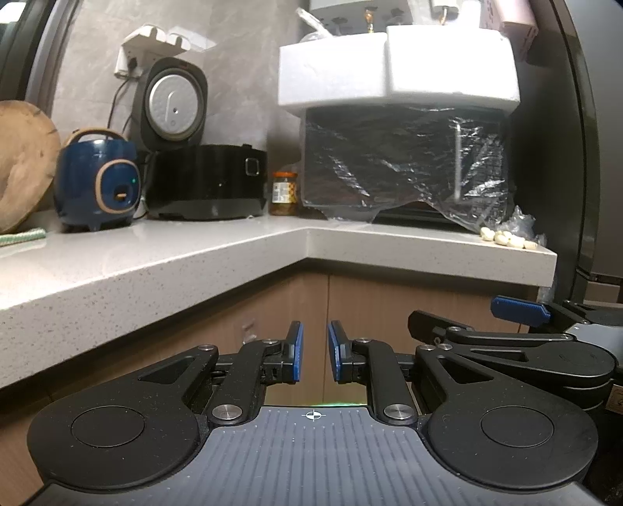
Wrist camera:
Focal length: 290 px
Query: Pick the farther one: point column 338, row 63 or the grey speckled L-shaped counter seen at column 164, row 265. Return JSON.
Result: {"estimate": "point column 338, row 63"}
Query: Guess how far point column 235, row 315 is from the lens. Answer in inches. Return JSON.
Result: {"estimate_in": 14.4}
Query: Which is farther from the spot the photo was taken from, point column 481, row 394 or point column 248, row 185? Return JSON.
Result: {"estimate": "point column 248, row 185"}
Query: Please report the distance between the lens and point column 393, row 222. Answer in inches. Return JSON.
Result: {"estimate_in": 25.1}
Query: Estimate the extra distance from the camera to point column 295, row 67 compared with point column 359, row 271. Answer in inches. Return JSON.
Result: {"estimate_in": 3.5}
